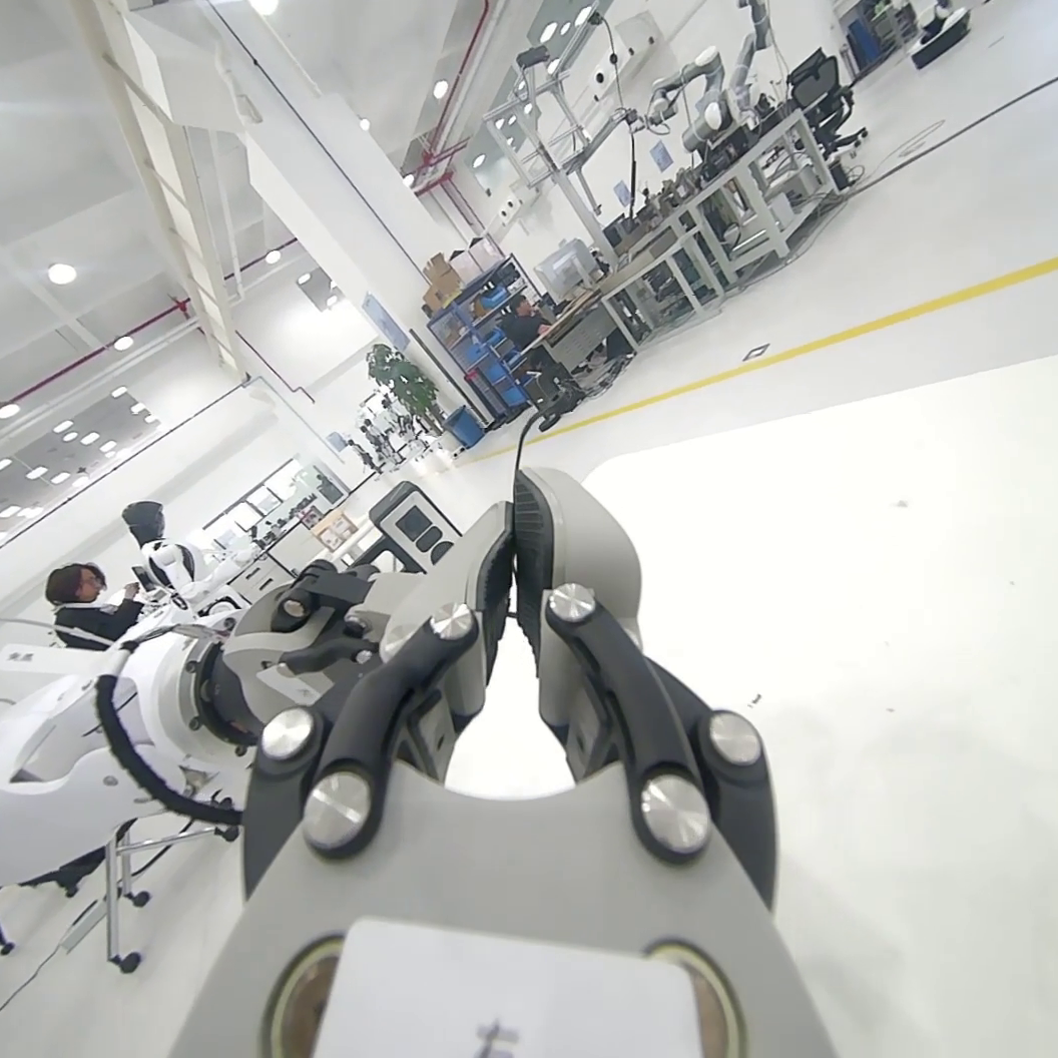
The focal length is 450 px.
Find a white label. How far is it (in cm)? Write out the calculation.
Position in the image: (410, 990)
Edges: (333, 988), (691, 988)
Apparent size = 691 - 333 = 358 px
True size: about 3.7 cm
Distance from the camera = focal length * true size / apparent size = 450 * 3.7 / 358 = 4.7 cm
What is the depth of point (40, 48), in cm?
350.9
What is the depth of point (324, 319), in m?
6.537
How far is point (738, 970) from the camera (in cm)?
4.8
